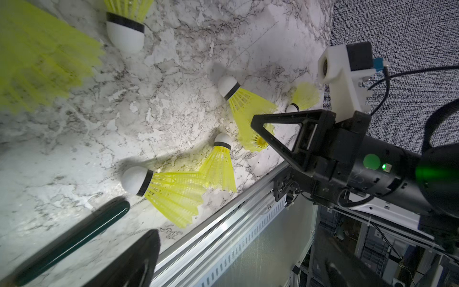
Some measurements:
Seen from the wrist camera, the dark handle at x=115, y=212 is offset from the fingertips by 11.7 centimeters to the left.
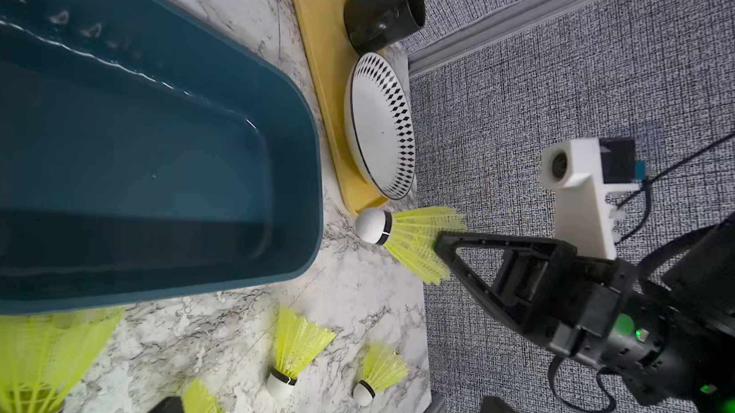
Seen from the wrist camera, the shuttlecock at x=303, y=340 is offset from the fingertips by 2.0 centimeters to the left.
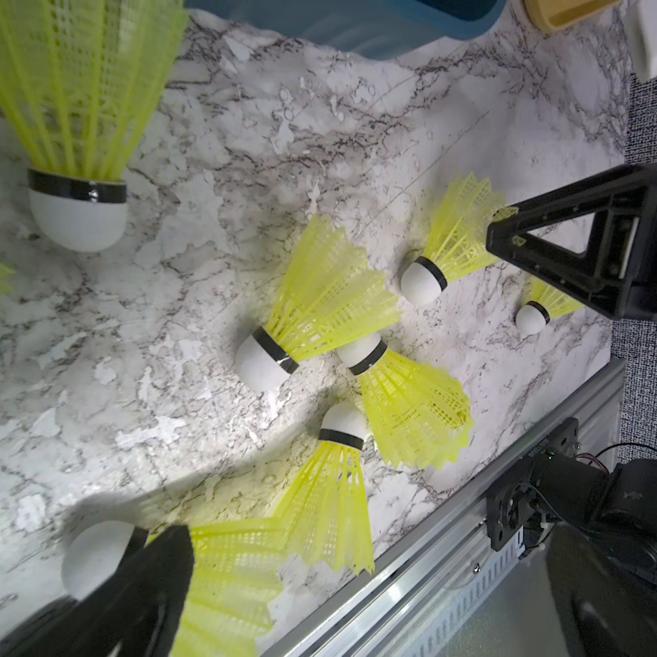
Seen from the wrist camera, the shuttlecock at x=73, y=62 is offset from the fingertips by 7.7 centimeters to the left.
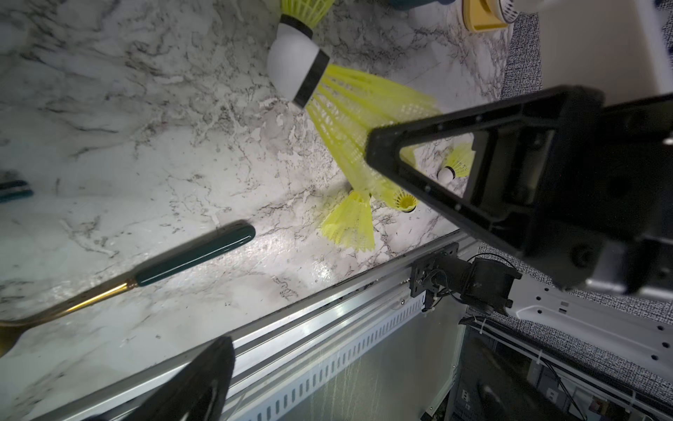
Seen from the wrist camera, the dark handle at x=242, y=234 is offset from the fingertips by 8.4 centimeters to the left.
